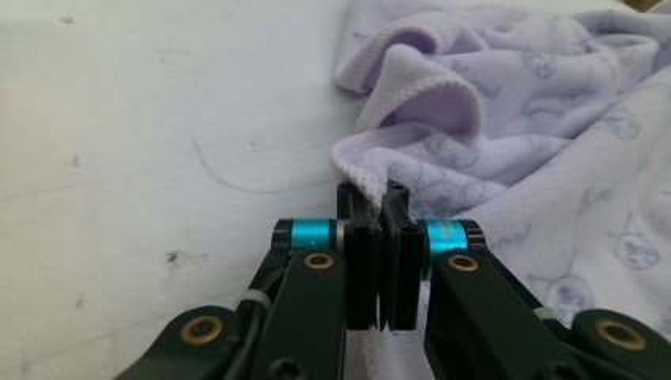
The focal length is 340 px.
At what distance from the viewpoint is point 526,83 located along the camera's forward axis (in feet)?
0.536

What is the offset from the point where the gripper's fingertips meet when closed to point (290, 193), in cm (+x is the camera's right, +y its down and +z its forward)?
(-2.8, -0.6, 2.4)

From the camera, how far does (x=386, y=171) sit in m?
0.121

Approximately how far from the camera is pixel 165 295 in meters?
0.105

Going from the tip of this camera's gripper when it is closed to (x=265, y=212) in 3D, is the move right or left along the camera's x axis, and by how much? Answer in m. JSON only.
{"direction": "left", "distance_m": 0.036}

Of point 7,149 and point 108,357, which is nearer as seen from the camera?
point 108,357

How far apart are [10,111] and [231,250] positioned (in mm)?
109

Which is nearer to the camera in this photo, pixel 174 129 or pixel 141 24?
pixel 174 129

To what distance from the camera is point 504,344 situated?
0.168ft

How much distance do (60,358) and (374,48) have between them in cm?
16.2

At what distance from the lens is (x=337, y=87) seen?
187mm

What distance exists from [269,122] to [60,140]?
0.082 metres

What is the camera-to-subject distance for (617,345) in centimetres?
5.2

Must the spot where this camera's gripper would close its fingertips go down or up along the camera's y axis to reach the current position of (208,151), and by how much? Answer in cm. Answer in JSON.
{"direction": "up", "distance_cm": 2.4}

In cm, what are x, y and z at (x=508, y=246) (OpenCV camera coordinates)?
(6.0, 1.9, 11.8)

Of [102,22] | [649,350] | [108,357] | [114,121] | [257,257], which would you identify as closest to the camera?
[649,350]

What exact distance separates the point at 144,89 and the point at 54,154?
0.158ft

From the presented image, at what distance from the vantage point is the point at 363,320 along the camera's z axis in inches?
3.21

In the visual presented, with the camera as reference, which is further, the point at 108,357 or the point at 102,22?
the point at 102,22

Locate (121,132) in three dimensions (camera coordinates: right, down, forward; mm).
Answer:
(-89, -24, 141)

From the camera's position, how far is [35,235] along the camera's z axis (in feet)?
0.358

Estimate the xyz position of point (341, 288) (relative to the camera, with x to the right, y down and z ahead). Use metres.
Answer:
(0.001, 0.018, 0.062)

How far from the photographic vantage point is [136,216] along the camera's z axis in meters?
0.120

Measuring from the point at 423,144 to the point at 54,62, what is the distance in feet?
0.564

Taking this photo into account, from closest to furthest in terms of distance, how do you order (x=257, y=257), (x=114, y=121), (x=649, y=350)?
(x=649, y=350)
(x=257, y=257)
(x=114, y=121)

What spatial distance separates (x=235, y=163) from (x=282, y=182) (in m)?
0.021

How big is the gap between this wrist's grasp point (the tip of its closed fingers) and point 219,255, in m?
0.051
